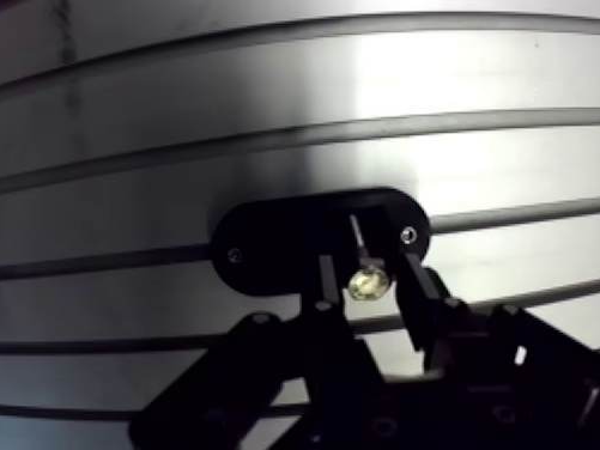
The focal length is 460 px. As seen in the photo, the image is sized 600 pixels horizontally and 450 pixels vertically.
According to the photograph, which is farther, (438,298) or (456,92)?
(456,92)

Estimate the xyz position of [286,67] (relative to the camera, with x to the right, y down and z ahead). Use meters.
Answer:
(-0.006, -0.072, 0.201)

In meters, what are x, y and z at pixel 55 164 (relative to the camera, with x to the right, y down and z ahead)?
(-0.125, -0.031, 0.210)

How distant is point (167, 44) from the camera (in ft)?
0.665

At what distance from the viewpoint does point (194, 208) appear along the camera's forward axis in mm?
218

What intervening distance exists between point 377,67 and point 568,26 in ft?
0.376

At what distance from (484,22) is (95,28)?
192 millimetres

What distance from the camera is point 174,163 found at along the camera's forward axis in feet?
0.696

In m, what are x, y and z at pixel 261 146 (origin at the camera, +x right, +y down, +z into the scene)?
(-0.018, -0.037, 0.215)

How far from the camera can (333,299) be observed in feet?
0.466

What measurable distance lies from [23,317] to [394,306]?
0.699ft

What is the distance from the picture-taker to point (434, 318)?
137 mm

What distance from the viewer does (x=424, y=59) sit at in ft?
0.659

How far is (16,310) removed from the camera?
23.2 cm

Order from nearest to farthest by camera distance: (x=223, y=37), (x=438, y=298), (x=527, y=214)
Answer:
1. (x=438, y=298)
2. (x=223, y=37)
3. (x=527, y=214)

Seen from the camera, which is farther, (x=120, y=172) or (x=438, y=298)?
(x=120, y=172)

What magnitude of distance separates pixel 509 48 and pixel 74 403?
1.052 ft

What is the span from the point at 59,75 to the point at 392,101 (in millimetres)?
167

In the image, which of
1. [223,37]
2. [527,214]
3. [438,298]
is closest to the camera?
[438,298]

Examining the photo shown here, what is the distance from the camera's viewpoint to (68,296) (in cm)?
22.9

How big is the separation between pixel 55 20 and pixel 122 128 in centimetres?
7.0

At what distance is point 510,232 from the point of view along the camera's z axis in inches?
8.79

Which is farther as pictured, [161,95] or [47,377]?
[47,377]
